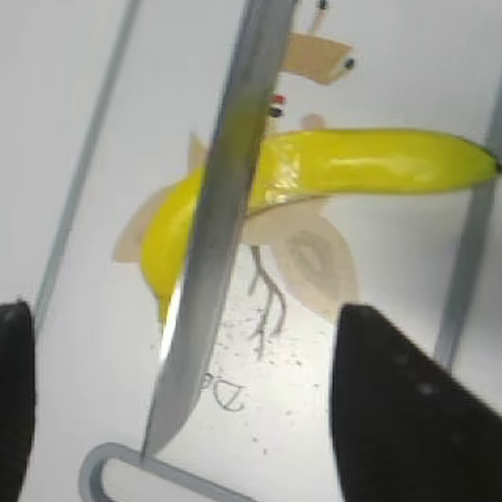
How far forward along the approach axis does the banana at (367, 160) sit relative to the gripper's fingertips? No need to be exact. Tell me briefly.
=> 10 inches forward.
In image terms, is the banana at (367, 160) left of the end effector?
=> no
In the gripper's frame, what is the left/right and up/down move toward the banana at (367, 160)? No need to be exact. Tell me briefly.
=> It's 4 inches right and 2 inches down.
